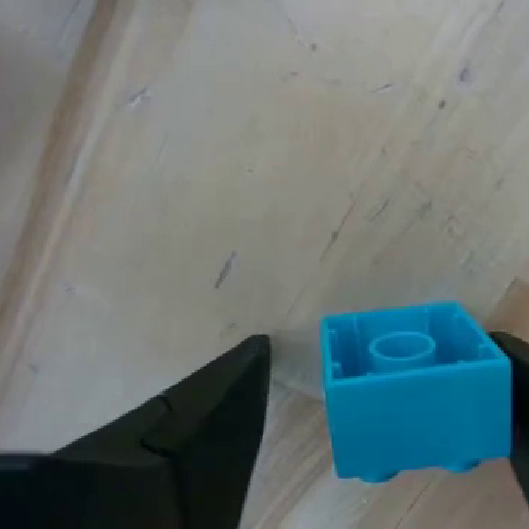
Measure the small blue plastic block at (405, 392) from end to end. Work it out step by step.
Real size ≈ 3.0 cm
Opposite edges: (325, 402), (510, 380)
Size in the image = √((510 - 325)² + (402 - 380)²) = 186 px
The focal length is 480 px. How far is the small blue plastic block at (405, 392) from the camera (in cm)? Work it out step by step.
Depth = focal length × real size / size in the image = 480 × 3.0 / 186 = 7.7 cm
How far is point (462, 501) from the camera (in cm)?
12.4
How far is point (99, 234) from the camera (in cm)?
10.1
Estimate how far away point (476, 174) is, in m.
0.103
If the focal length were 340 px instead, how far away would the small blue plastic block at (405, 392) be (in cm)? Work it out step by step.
Depth = focal length × real size / size in the image = 340 × 3.0 / 186 = 5.5 cm
